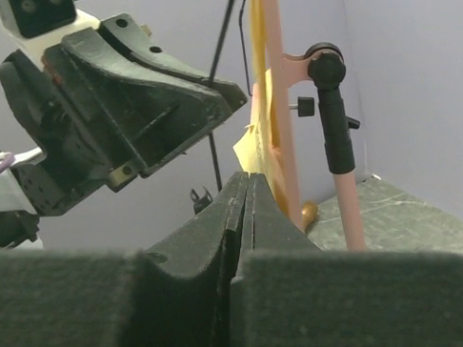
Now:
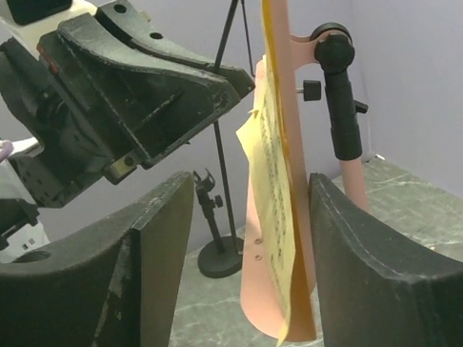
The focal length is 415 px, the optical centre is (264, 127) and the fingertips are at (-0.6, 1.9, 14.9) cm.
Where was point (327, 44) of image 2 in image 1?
[319, 62]
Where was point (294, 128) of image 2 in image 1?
[286, 141]
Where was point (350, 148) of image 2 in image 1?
[342, 162]
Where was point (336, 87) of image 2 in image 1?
[329, 103]
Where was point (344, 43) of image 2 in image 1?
[335, 61]
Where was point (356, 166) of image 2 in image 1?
[354, 180]
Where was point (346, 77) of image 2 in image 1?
[338, 94]
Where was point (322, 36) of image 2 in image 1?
[315, 55]
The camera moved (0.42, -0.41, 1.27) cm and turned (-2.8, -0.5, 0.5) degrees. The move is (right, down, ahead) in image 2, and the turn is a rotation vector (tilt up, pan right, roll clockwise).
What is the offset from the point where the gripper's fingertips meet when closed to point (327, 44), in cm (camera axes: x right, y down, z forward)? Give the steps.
Match in image 1: (319, 62)
Lens distortion: small
With the camera's turn undone = (319, 62) rotated by (2.8, 0.5, -0.5) degrees = (323, 40)
Shift in x = 323 - 327 = -4 px, too small to triangulate
Depth by eye ~ 30.0 cm
Right of the camera = (x - centre x) * depth / focal length = (327 - 264) * 30.0 / 415 = 4.6 cm
Down from the camera = (y - centre y) * depth / focal length = (44 - 127) * 30.0 / 415 = -6.0 cm
From the fingertips = (right, down, depth) - fingertips = (4.6, -6.0, 30.0) - (-0.6, 1.9, 14.9) = (5.2, -7.9, 15.1) cm
Between the fingers? no
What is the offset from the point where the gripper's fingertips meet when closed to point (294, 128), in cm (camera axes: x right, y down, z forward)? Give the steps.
Match in image 1: (286, 141)
Lens distortion: small
With the camera's turn undone = (286, 141) rotated by (2.8, 0.5, -0.5) degrees = (290, 121)
Shift in y = 121 - 128 = -7 px, too small to triangulate
Depth by eye ~ 13.8 cm
Right of the camera = (x - centre x) * depth / focal length = (294 - 264) * 13.8 / 415 = 1.0 cm
Down from the camera = (y - centre y) * depth / focal length = (128 - 127) * 13.8 / 415 = 0.0 cm
From the fingertips = (right, down, depth) - fingertips = (1.0, 0.0, 13.8) - (-0.6, 1.9, 14.9) = (1.6, -1.9, -1.1) cm
Between the fingers? no
